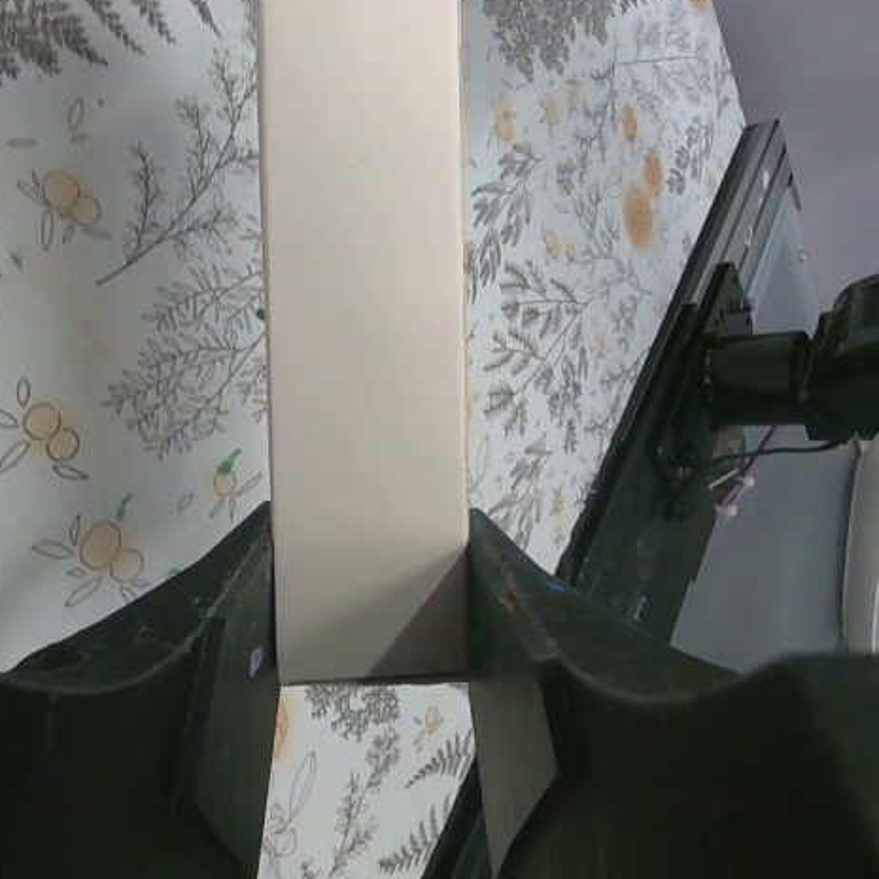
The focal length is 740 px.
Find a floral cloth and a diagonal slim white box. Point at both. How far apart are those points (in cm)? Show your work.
Floral cloth: at (27, 301), depth ~ 18.7 cm
Diagonal slim white box: at (360, 46), depth ~ 11.6 cm
Offset across the image ~ 9.1 cm
Depth offset = 18.7 - 11.6 = 7.1 cm
Distance = sqrt(offset across the image**2 + depth offset**2) = sqrt(9.1**2 + 7.1**2) = 11.5 cm
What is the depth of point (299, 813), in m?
0.248
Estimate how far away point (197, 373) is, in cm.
22.3
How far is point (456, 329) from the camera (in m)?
0.120
